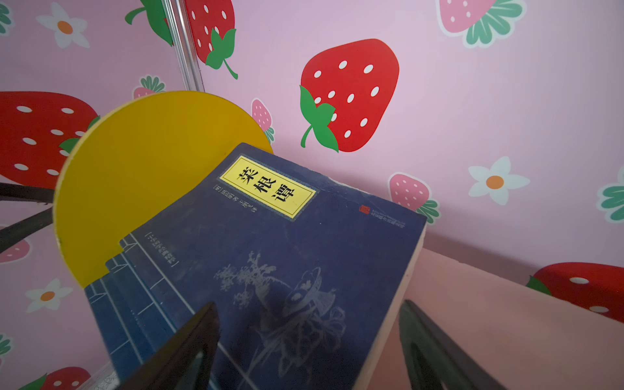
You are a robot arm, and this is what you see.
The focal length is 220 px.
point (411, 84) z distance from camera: 12.3 in
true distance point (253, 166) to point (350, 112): 9.4 in
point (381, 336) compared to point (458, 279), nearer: point (381, 336)
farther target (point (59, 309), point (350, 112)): point (59, 309)
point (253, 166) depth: 8.2 in
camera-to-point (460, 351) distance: 2.6 in
